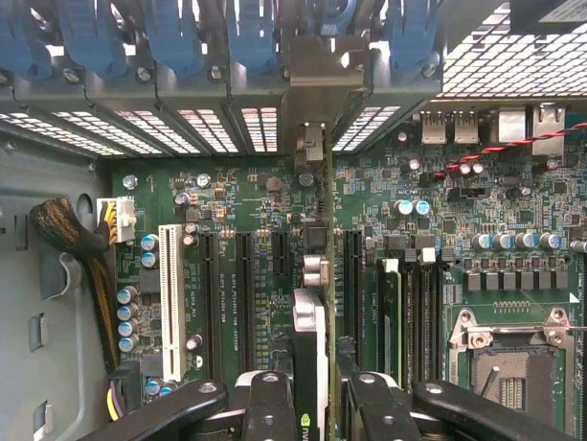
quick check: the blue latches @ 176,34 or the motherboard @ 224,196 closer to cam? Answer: the blue latches
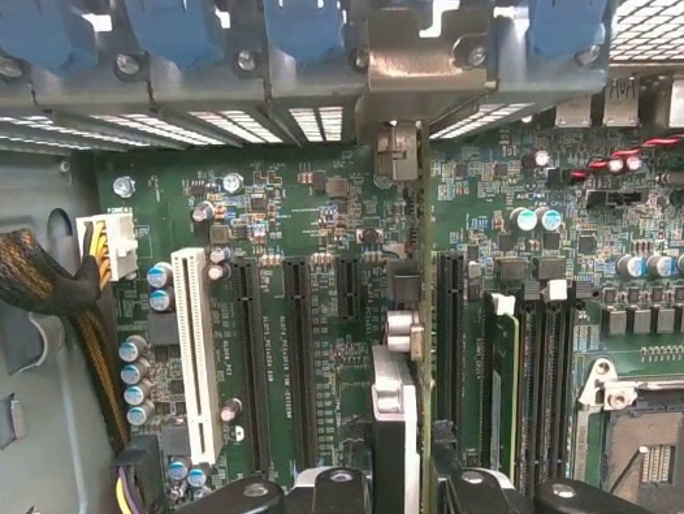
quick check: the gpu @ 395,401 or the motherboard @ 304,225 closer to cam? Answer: the gpu
